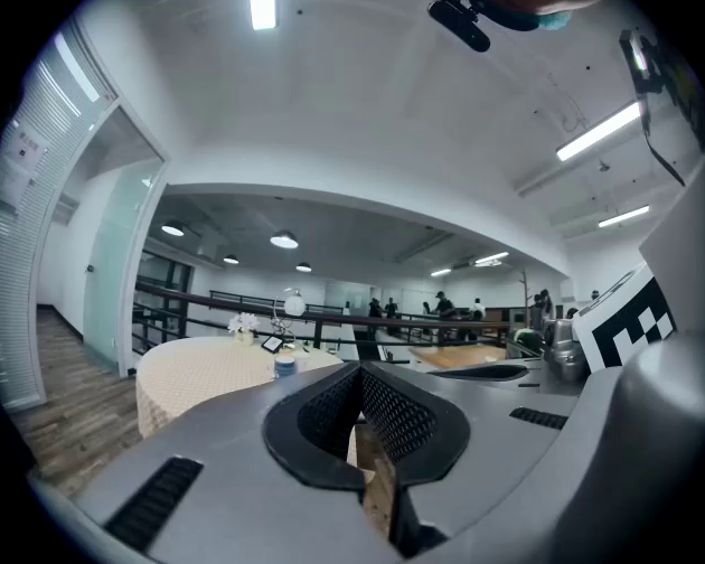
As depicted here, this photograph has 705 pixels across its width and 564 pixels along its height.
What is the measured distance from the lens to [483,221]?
1844 millimetres

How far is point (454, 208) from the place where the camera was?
69.13 inches

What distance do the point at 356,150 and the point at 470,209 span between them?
1.571 m

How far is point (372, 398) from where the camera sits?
88 millimetres

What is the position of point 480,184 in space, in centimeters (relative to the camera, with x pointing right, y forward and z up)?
(174.7, 178.7, 134.4)

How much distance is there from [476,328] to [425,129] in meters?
2.532

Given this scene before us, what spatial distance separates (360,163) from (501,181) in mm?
2189

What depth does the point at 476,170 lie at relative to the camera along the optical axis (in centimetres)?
174.1

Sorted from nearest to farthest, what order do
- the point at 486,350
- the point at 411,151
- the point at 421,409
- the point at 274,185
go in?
the point at 421,409 < the point at 486,350 < the point at 274,185 < the point at 411,151

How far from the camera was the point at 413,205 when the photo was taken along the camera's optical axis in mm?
1649

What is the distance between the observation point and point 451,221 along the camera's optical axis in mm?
1731

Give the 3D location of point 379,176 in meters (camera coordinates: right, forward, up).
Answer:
(0.283, 1.593, 1.110)

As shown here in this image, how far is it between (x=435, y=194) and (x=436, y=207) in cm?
17.5

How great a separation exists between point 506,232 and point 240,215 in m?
5.247

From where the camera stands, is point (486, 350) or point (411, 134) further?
point (411, 134)

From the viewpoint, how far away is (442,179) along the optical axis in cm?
170.7

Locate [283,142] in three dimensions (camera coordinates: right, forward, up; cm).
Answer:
(-75.2, 145.7, 150.5)

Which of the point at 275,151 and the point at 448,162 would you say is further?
the point at 448,162

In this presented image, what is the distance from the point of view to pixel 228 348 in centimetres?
78.7

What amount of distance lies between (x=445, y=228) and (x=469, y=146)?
51.52 inches

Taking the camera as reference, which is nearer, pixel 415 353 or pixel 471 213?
pixel 415 353

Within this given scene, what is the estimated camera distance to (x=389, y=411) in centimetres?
7.4

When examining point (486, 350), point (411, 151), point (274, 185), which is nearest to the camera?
point (486, 350)
